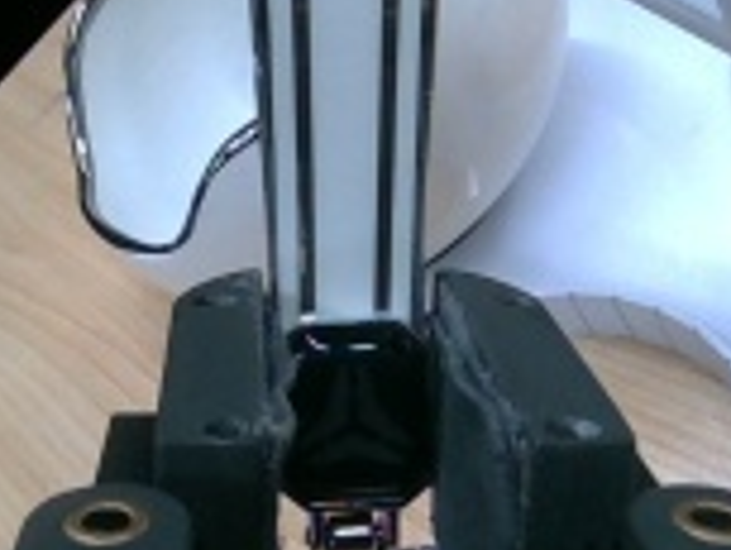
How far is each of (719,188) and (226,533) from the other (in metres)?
0.183

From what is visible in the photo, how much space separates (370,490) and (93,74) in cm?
21.6

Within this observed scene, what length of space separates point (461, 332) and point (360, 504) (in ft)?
0.063

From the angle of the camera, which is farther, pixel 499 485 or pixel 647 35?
pixel 647 35

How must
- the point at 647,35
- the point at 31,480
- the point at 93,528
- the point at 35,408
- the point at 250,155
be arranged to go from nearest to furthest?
1. the point at 93,528
2. the point at 250,155
3. the point at 647,35
4. the point at 31,480
5. the point at 35,408

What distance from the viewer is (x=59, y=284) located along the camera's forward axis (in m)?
0.380

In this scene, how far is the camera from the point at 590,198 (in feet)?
0.825

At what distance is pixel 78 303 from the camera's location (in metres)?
0.366

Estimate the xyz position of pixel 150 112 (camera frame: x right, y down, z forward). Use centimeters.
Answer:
(-6.2, -4.7, 29.5)

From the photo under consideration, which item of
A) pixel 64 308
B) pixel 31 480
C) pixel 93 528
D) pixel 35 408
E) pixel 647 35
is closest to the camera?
pixel 93 528

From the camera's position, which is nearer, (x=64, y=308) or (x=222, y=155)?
(x=222, y=155)

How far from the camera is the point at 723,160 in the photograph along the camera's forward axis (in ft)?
0.780

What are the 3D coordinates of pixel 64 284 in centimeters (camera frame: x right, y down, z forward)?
(-11.3, 0.4, 37.9)

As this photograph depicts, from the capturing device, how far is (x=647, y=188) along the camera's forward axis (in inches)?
9.60

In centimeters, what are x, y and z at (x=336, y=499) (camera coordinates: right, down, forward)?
(-0.3, 2.1, 9.8)

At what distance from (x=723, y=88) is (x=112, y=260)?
0.710 ft

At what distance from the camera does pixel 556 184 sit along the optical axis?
26.0cm

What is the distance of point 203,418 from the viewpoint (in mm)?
78

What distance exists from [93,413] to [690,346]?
0.610 feet

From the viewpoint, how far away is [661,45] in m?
0.271

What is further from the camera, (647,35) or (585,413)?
(647,35)

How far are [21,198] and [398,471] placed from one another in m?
0.381

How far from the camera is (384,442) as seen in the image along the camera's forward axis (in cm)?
9.7
